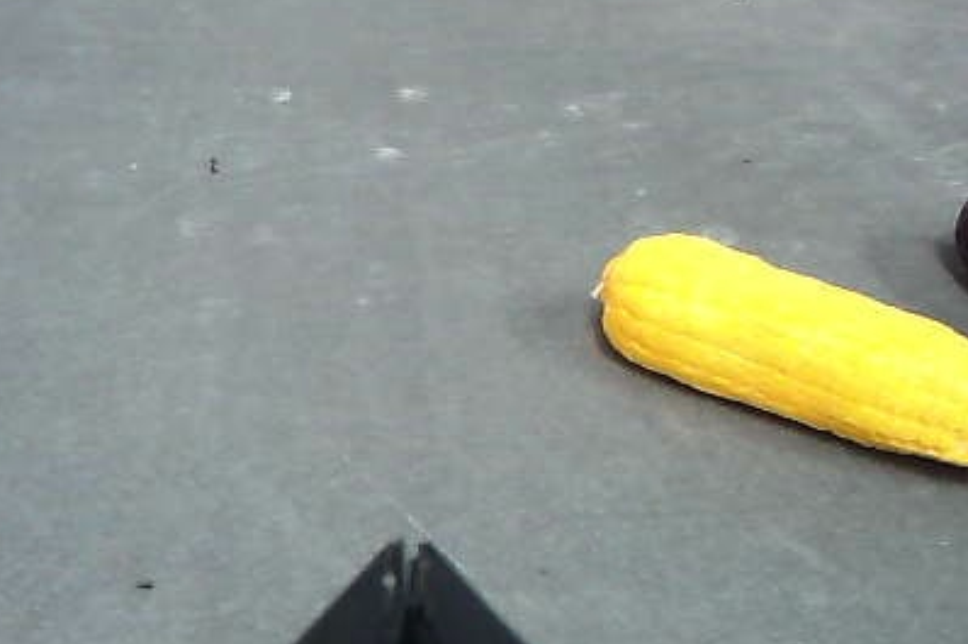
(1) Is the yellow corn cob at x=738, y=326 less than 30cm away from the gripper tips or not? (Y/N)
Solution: Y
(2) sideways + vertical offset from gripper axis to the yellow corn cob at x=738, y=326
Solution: 9.6cm to the right, 3.2cm down
